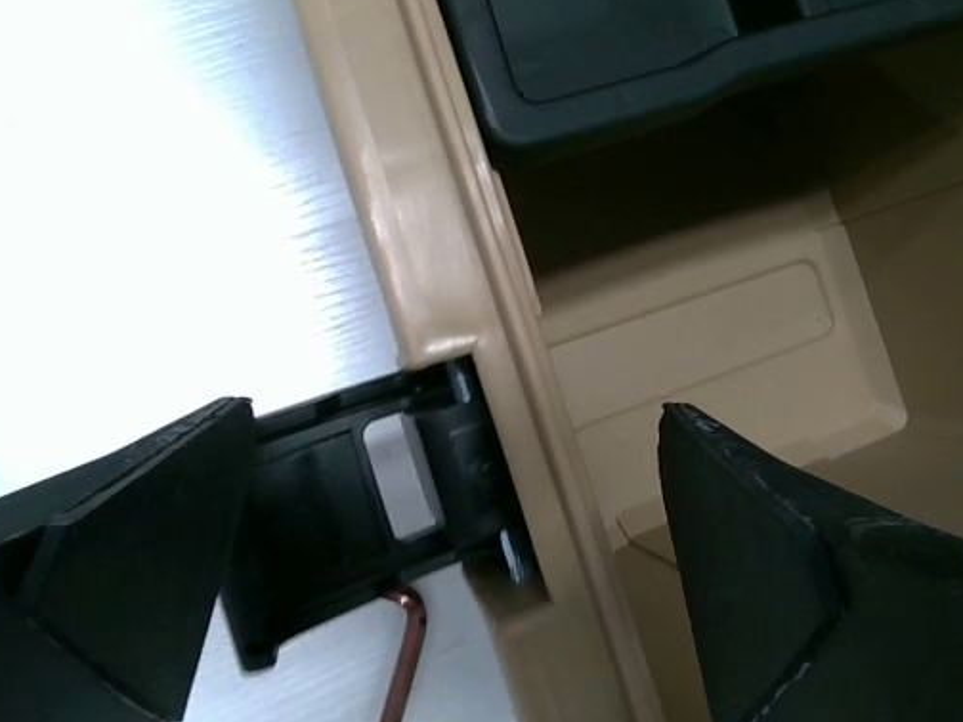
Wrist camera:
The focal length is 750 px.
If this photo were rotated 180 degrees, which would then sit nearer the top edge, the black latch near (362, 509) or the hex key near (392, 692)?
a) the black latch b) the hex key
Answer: b) the hex key
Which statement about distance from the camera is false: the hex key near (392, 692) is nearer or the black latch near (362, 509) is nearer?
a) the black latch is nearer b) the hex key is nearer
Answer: b) the hex key is nearer
